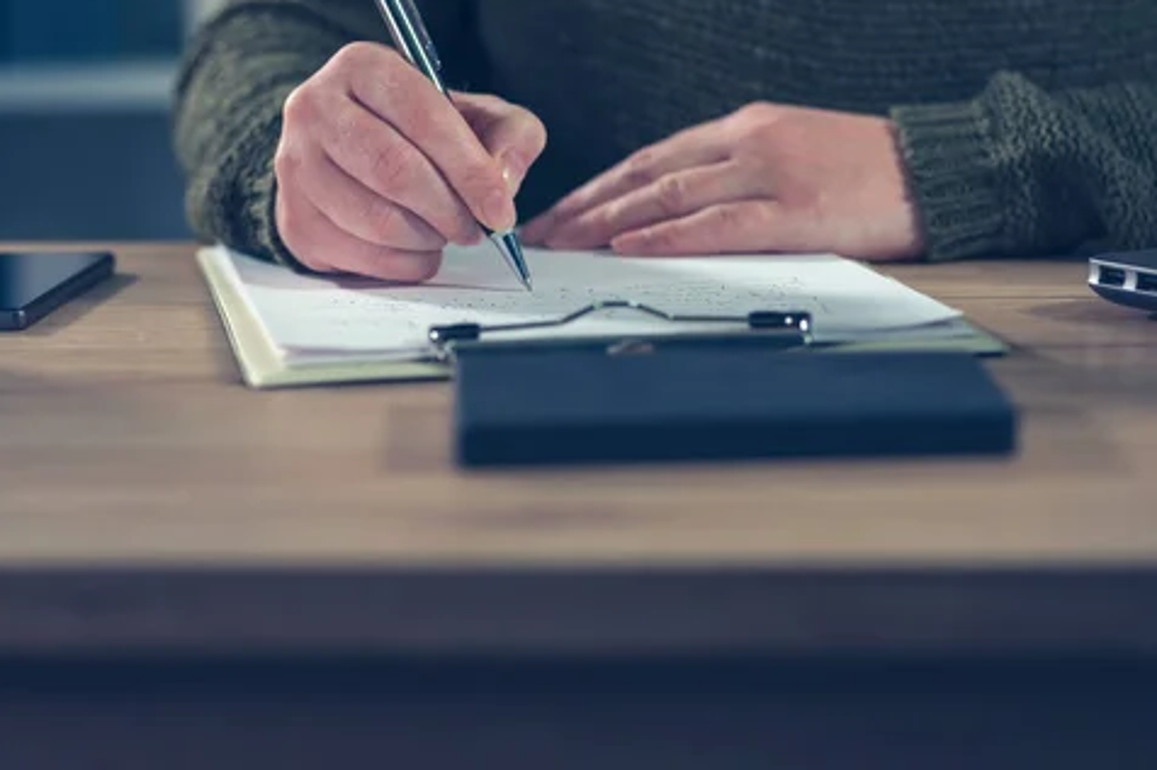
- Which is the more distant of the silver pen at (419, 57) and the black notebook at (720, 406)?
= silver pen
- What's the depth of the ribbed knit cuff at (951, 178) in this frame (centimetres)? Leave out the unit.
= 108.9
- how long is the black notebook at (720, 406)
[centimetres] Leave out the unit.
= 14.3
